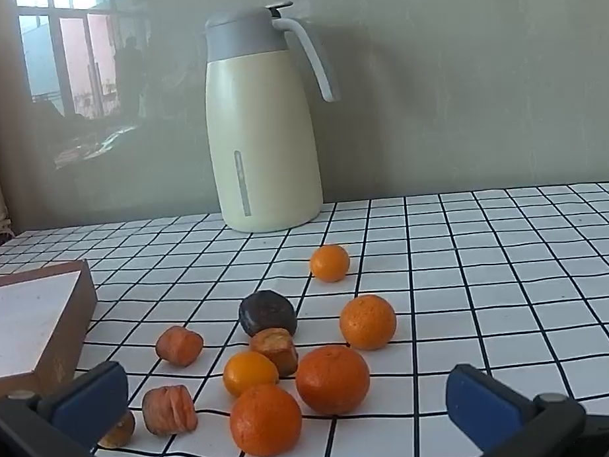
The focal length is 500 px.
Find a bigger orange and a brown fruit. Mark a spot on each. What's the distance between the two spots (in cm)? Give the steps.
Bigger orange: pixel (331, 373), depth ≈ 26.7 cm
Brown fruit: pixel (177, 346), depth ≈ 34.2 cm
Difference across the image ≈ 10.3 cm
Depth difference = 34.2 - 26.7 = 7.5 cm
Distance = √(difference across the image² + depth difference²) = √(10.3² + 7.5²) = 12.7 cm
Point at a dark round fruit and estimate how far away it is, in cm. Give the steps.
Pixel: (261, 310)
Opposite edges: (239, 313), (294, 311)
Apparent size = √((294 - 239)² + (313 - 311)²) = 55 px
Actual size ≈ 4.2 cm
Distance from the camera = focal length · actual size / apparent size = 500 · 4.2 / 55 = 38.2 cm
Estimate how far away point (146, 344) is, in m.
0.392
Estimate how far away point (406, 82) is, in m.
0.641
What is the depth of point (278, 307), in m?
0.368
